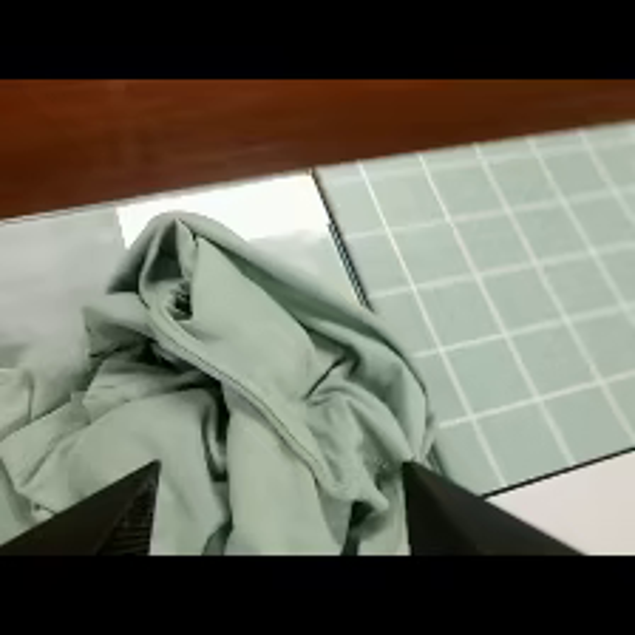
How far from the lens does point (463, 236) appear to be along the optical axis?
1.631ft

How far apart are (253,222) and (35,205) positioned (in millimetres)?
151

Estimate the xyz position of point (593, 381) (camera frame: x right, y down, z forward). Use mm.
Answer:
(226, 20, 462)

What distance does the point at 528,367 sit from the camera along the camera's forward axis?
0.458 m

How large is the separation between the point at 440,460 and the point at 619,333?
182mm

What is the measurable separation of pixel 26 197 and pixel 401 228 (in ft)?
0.884

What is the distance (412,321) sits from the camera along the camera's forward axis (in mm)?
458

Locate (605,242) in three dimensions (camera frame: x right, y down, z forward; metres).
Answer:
(0.261, -0.088, 0.517)

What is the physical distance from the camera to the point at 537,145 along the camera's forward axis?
54.7 centimetres

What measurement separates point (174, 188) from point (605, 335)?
0.334 m

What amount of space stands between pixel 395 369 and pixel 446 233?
0.155 metres

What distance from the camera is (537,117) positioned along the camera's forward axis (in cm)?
55.7

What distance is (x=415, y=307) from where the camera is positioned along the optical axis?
463 millimetres

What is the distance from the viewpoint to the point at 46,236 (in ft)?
1.433

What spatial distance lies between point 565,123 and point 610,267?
0.141 meters

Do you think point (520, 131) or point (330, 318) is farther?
point (520, 131)

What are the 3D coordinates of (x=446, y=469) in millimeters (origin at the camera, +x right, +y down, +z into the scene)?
(110, 75, 418)

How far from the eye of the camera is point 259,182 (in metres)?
0.485

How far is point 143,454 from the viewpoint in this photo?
333 mm
